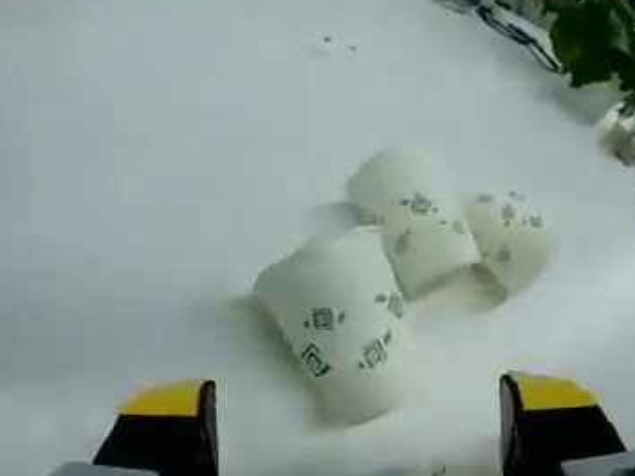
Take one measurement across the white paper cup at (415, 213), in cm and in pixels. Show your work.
True span: about 8.5 cm
Opposite edges: (381, 154), (451, 275)
Apparent span = sqrt((451 - 381)^2 + (275 - 154)^2) = 140 px
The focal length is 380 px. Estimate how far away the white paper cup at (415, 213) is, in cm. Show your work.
Distance = focal length * true span / apparent span = 380 * 8.5 / 140 = 23.1 cm
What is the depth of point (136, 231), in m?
0.20
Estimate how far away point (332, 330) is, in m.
0.16
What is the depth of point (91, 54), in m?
0.28
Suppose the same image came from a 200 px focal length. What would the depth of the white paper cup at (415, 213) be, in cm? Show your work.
Distance = focal length * true span / apparent span = 200 * 8.5 / 140 = 12.1 cm
